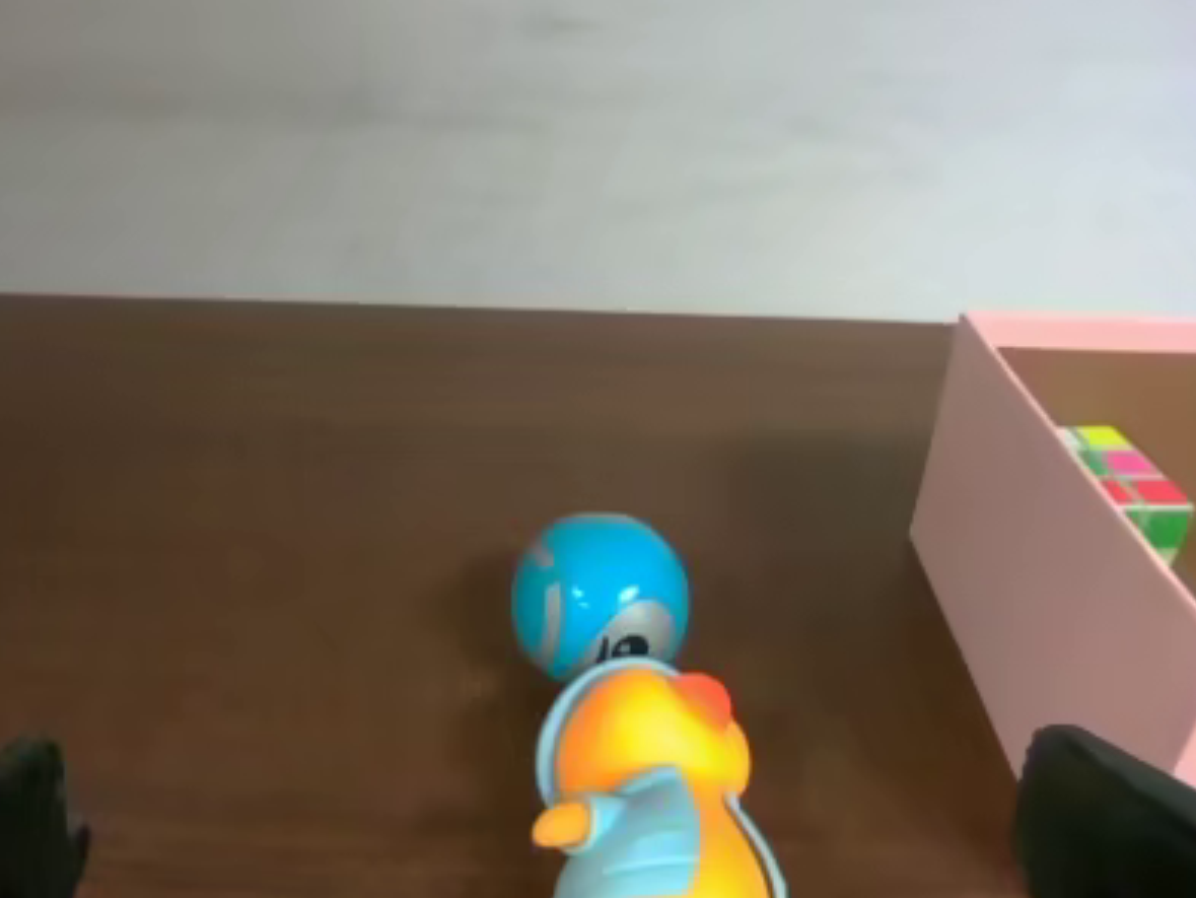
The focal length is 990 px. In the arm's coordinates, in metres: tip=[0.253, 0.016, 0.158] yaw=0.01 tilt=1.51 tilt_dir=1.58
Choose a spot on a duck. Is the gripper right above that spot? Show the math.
Duck: at (646, 811)
Going straight down, the gripper lands: below the image
Offset right in the image ≈ 0.024 m
Offset up in the image ≈ 0.098 m
Image right, in the arm's axes = (cos(yaw), sin(yaw)) = (cos(0.01), sin(0.01)) = (1.000, 0.010)
Image up, in the arm's axes = (-sin(yaw), cos(yaw)) = (-0.010, 1.000)
Move = offset right · image right + offset up · image up = 0.024 · (1.000, 0.010) + 0.098 · (-0.010, 1.000) = (0.023, 0.098) m
New position = tip + move = (0.253, 0.016) + (0.023, 0.098) = (0.276, 0.114) m
Distance to move = √(0.023² + 0.098²) = 0.101 m
Lined up (within 0.02 m)? 0.101 ≥ 0.02, so no
